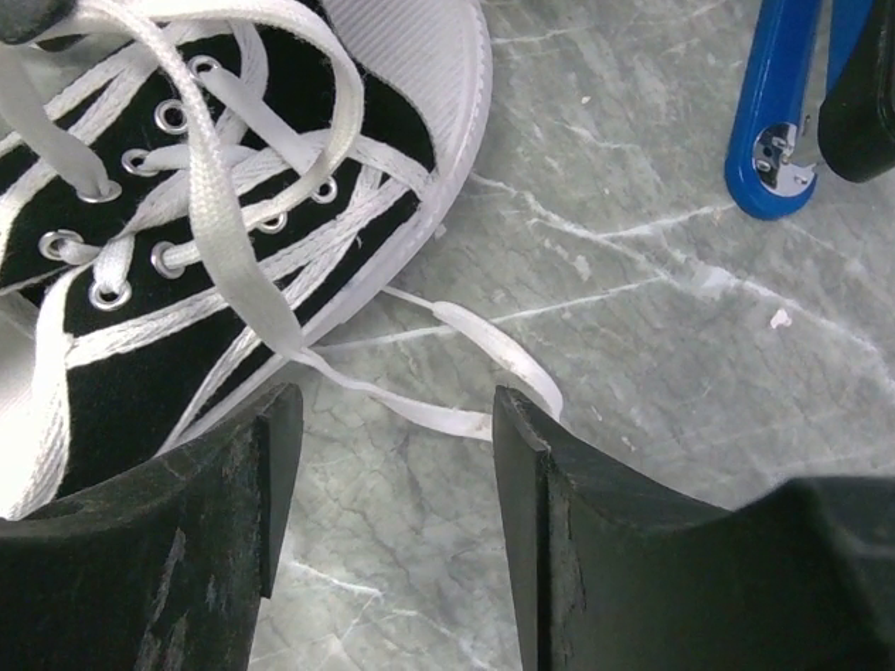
Input: The blue stapler at x=877, y=122 — how far ahead of the fingertips along the approach axis, in millimetres? Number only.
Output: 84
Input: Measure the sideways offset of the blue stapler at x=877, y=122 from the jaws. I need it in millimetres.
Output: right by 143
